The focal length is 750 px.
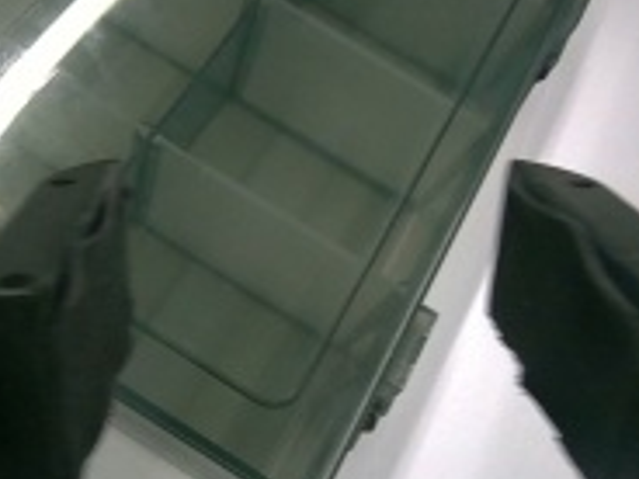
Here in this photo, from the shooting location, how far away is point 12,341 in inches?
2.93

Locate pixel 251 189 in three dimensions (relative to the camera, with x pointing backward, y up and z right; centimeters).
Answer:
(-20.5, 1.4, -1.9)

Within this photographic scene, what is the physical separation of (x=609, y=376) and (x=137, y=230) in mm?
134

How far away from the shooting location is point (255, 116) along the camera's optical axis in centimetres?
21.4

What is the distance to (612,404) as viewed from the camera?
0.272ft

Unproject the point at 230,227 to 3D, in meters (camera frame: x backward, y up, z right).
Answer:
(-0.195, 0.003, -0.023)

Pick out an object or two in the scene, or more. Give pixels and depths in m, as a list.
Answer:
- box [189,95]: 0.210 m

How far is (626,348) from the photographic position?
0.08 metres

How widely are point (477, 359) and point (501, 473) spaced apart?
0.097ft

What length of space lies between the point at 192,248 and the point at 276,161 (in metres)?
0.04

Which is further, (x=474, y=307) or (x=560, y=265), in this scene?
(x=474, y=307)

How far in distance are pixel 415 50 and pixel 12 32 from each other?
0.12 metres

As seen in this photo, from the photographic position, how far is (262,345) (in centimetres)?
18.8

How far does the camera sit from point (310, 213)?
0.21 m

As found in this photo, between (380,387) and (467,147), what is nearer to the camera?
(380,387)

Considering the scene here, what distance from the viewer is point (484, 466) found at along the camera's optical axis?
192 mm

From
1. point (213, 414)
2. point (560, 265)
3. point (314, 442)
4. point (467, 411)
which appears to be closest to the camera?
point (560, 265)

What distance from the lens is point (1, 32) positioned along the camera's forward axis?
20.1 centimetres
